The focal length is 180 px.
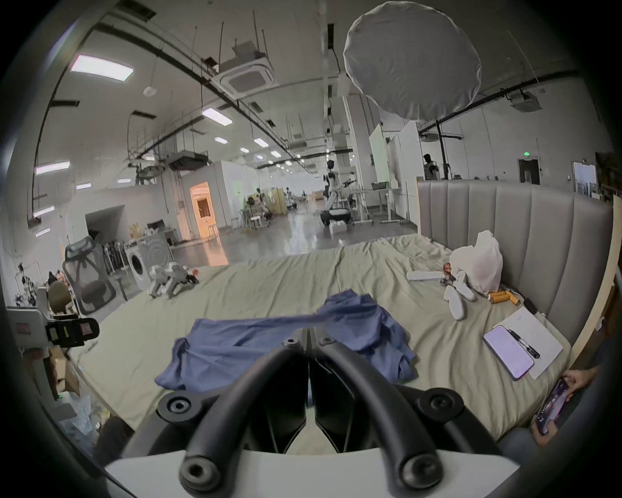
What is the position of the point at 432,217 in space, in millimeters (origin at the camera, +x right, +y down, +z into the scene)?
(690, -181, 894)

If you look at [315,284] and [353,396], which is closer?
[353,396]

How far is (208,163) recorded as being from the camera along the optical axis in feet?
20.820

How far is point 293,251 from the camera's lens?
3.097 metres

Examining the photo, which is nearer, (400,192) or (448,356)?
(448,356)

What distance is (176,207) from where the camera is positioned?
6138mm

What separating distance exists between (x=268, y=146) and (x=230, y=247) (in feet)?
16.241

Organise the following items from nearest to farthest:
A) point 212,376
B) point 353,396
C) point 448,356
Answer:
point 353,396 → point 448,356 → point 212,376

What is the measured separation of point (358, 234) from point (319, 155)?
16.291 feet

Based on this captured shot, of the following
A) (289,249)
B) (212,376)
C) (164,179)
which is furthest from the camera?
(164,179)

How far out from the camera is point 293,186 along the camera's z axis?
720.8 cm

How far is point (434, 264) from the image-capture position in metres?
0.686

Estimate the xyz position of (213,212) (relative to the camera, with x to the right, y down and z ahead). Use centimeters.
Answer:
(-397.3, -152.0, 676.2)

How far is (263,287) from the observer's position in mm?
801

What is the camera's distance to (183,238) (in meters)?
6.470

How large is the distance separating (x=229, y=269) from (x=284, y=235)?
3325 millimetres

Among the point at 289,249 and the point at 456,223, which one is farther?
the point at 289,249

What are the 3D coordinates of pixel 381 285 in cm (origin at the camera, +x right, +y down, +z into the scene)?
(26.1, 13.2, 64.4)

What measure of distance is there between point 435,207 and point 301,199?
6.551 metres

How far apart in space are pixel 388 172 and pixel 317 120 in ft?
16.926

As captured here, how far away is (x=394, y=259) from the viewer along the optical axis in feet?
2.696

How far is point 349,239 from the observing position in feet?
9.950

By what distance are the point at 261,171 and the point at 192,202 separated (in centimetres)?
321.0
